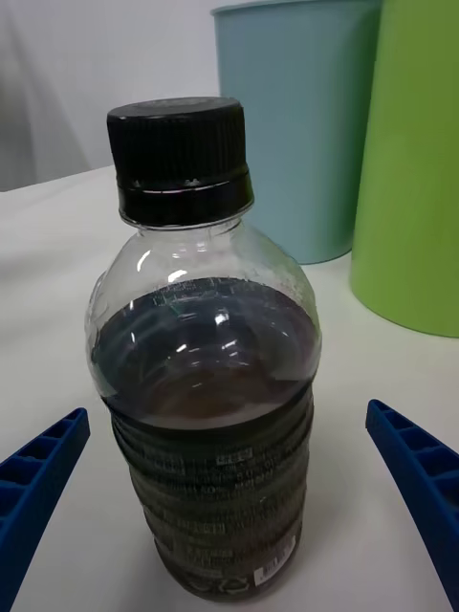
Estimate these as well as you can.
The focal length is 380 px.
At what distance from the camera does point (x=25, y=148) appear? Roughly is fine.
That's 117 cm.

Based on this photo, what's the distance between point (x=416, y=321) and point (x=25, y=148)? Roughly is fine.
roughly 128 cm

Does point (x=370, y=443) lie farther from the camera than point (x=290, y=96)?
No

